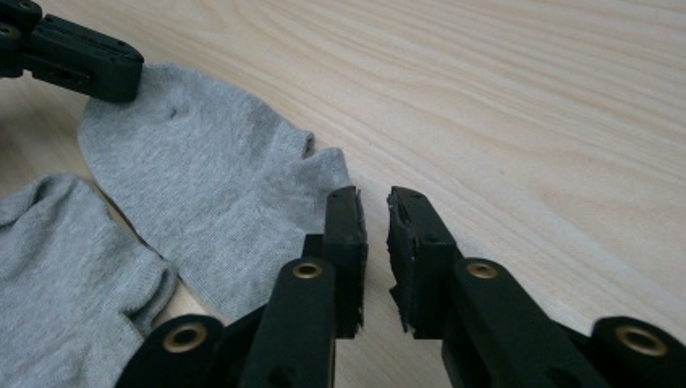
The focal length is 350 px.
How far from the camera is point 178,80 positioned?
179 millimetres

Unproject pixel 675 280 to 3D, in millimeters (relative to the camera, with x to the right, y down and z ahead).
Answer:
(105, 28, 111)

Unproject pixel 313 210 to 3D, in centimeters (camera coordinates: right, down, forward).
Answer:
(-1.0, 0.6, 12.6)

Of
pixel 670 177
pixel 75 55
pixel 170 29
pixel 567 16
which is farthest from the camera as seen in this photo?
pixel 170 29

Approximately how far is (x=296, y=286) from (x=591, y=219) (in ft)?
0.377

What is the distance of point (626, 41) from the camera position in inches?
6.39

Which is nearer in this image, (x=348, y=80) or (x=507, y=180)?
(x=507, y=180)

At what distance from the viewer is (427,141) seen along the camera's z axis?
152 mm

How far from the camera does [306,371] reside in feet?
0.156

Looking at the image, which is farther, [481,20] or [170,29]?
[170,29]

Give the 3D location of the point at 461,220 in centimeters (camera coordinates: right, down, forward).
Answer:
(4.5, 1.0, 13.2)

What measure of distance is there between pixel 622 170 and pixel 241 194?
148 millimetres

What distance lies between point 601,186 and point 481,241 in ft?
0.165

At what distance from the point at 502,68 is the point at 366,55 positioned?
0.221ft

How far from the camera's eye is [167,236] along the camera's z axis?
13.7 cm

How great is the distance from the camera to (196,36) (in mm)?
219

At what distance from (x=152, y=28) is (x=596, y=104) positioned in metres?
0.259

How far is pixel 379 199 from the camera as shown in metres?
0.142

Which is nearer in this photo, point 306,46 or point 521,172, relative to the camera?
point 521,172

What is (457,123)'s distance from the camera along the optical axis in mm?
154

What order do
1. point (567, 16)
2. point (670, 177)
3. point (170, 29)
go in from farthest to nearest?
point (170, 29) → point (567, 16) → point (670, 177)

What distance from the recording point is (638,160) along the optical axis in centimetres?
13.2

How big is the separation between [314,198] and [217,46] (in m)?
0.140
